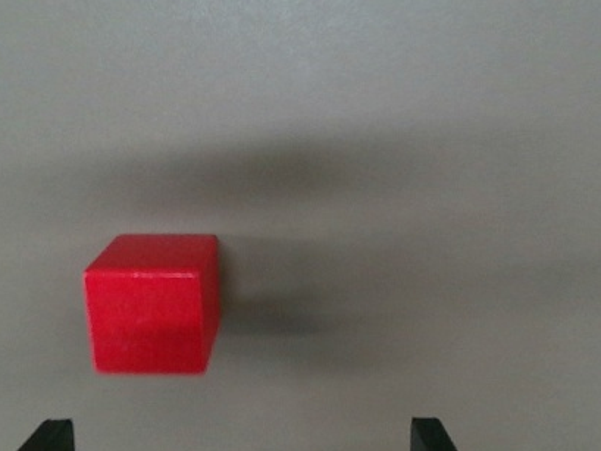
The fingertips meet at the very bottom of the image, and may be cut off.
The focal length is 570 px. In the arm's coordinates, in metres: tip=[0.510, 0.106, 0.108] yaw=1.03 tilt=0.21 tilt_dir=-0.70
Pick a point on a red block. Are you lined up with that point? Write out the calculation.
Red block: pixel (152, 284)
Where the gripper would land: (266, 271)
Offset right in the image ≈ -0.040 m
Offset up in the image ≈ 0.020 m (measured parallel to the ground, though from here the point appears below the landing spot)
Image right, in the arm's axes = (cos(yaw), sin(yaw)) = (cos(1.03), sin(1.03)) = (0.515, 0.857)
Image up, in the arm's axes = (-sin(yaw), cos(yaw)) = (-0.857, 0.515)
Move = offset right * image right + offset up * image up = -0.040 * (0.515, 0.857) + 0.020 * (-0.857, 0.515) = (-0.038, -0.024) m
Goal = tip + move = (0.510, 0.106) + (-0.038, -0.024) = (0.472, 0.082) m
Length of the move = sqrt((-0.038)^2 + (-0.024)^2) = 0.045 m
Lined up (within 0.02 m)? 0.045 >= 0.02, so no
